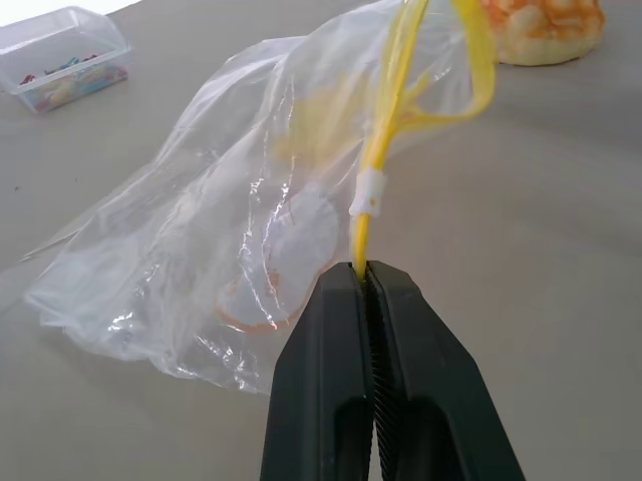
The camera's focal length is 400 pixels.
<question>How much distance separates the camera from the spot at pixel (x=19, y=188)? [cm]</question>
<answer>~26.4 cm</answer>
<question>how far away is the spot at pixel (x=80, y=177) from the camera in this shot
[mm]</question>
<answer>~261 mm</answer>
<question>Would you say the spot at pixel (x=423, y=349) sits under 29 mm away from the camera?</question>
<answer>No</answer>
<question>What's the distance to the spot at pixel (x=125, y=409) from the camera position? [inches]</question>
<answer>~5.6 in</answer>
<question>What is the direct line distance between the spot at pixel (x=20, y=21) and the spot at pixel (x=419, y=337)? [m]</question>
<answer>~0.482 m</answer>
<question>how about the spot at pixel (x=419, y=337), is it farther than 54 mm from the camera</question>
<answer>Yes</answer>
